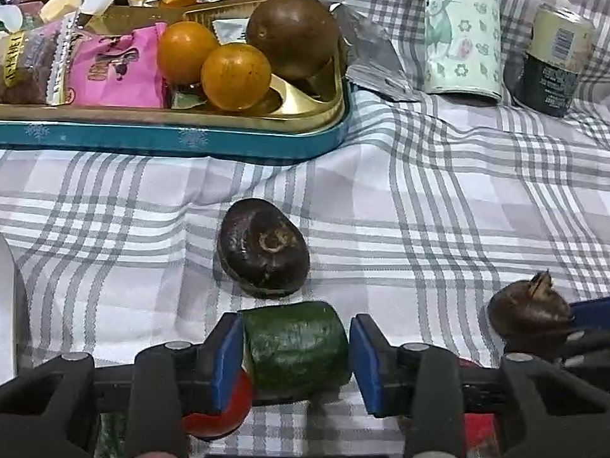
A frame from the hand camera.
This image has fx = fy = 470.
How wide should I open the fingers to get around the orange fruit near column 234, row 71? 1.5 inches
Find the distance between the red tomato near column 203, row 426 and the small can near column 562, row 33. 15.0 inches
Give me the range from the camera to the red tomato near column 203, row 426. 5.8 inches
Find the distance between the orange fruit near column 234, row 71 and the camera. 9.4 inches
